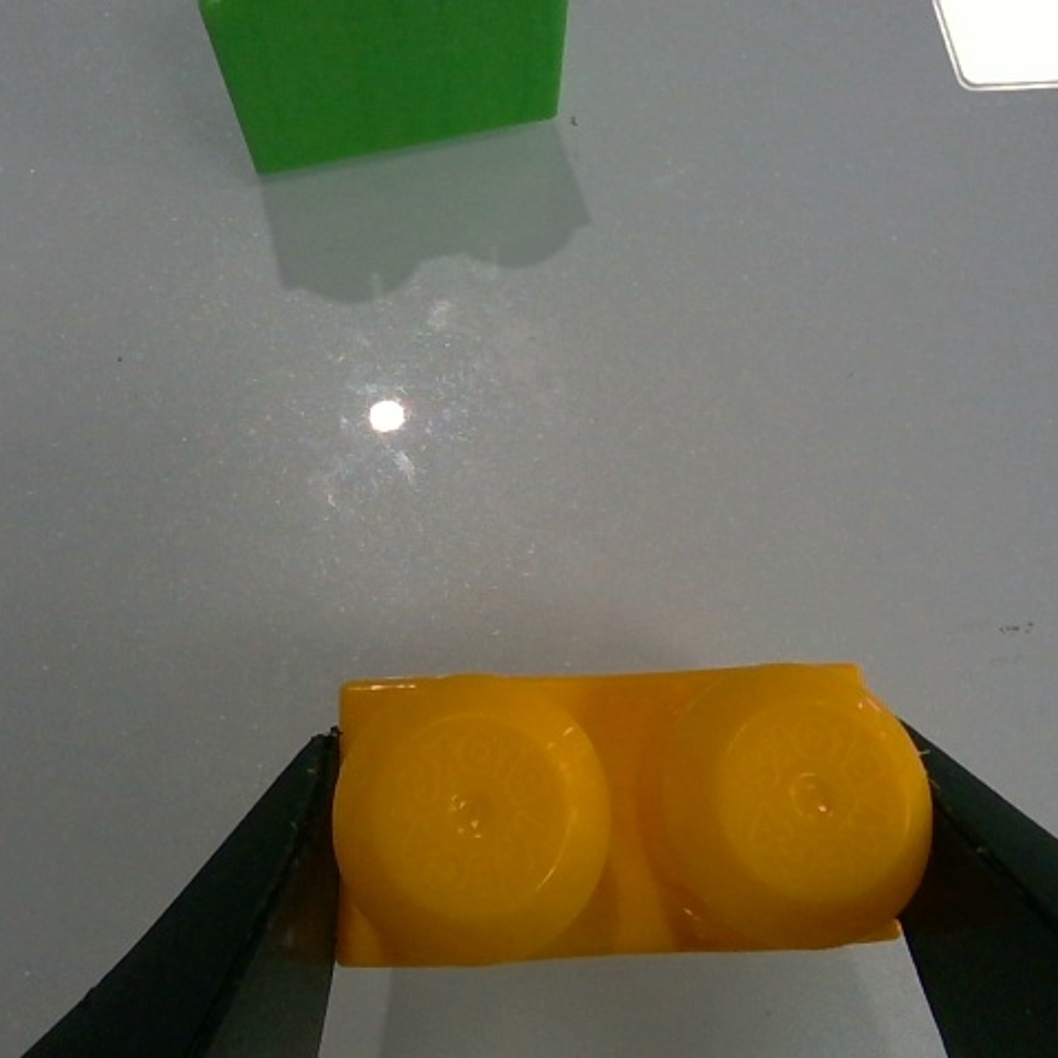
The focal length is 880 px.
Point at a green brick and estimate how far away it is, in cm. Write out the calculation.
Position in the image: (331, 78)
Endpoints: (228, 85), (558, 85)
Size in pixels = 558 - 228 = 330 px
Actual size ~ 6.6 cm
Distance = focal length * actual size / size in pixels = 880 * 6.6 / 330 = 17.6 cm
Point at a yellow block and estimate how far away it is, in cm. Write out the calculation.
Position in the image: (724, 810)
Endpoints: (333, 824), (928, 803)
Size in pixels = sqrt((928 - 333)**2 + (824 - 803)**2) = 595 px
Actual size ~ 5.6 cm
Distance = focal length * actual size / size in pixels = 880 * 5.6 / 595 = 8.3 cm
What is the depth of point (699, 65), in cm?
20.3
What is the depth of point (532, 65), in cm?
17.3
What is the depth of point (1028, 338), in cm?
17.9
